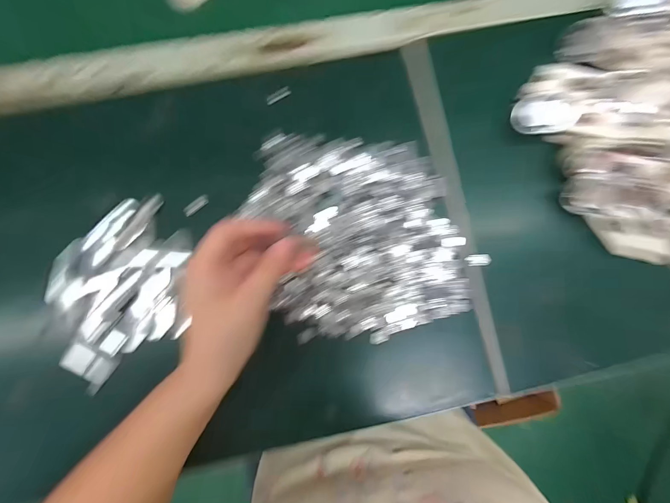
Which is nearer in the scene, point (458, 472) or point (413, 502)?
point (413, 502)

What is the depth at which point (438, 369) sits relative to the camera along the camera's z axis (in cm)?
48.9

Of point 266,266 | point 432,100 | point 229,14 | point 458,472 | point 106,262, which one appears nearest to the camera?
point 266,266

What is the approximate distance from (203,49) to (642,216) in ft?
1.615

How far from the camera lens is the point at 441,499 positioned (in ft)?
0.723

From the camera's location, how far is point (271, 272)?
8.43 inches

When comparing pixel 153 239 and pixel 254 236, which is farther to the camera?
pixel 153 239

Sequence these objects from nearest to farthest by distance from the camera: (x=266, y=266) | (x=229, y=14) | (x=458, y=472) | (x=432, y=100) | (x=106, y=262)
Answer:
(x=266, y=266)
(x=458, y=472)
(x=106, y=262)
(x=432, y=100)
(x=229, y=14)

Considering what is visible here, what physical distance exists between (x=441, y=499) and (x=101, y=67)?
518mm

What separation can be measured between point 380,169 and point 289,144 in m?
0.102

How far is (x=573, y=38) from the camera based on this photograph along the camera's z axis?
12.48 inches

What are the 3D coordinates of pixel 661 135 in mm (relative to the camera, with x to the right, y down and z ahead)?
(312, -111, 275)

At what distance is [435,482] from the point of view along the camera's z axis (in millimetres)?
241

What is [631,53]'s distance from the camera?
11.70 inches

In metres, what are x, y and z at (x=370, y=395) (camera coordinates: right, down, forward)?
(0.061, 0.248, 0.495)

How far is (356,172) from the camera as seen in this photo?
0.312m

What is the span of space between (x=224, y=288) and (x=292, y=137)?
0.617ft

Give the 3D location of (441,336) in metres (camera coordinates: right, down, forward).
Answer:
(0.185, 0.148, 0.499)

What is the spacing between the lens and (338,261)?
29.7cm

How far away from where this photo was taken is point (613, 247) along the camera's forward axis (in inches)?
11.82

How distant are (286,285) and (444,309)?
164 mm

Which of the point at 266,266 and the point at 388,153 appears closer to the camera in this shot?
the point at 266,266
